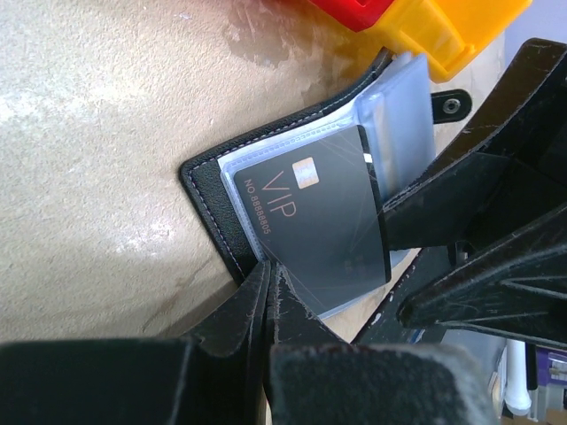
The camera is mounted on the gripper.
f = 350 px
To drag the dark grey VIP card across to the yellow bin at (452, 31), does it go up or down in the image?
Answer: up
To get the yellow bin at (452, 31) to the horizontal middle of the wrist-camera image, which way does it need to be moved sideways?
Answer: left
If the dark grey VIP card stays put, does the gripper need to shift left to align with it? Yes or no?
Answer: no
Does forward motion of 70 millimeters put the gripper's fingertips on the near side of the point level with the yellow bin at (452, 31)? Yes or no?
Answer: yes
